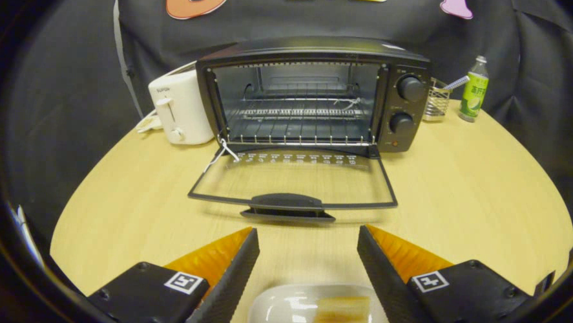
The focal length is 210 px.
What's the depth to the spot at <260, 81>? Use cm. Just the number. 46
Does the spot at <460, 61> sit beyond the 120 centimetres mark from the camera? No.
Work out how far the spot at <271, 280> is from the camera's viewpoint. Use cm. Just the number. 19
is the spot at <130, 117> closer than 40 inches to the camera Yes.
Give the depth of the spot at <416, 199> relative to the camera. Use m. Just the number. 0.25
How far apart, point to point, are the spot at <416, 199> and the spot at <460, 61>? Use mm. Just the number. 714
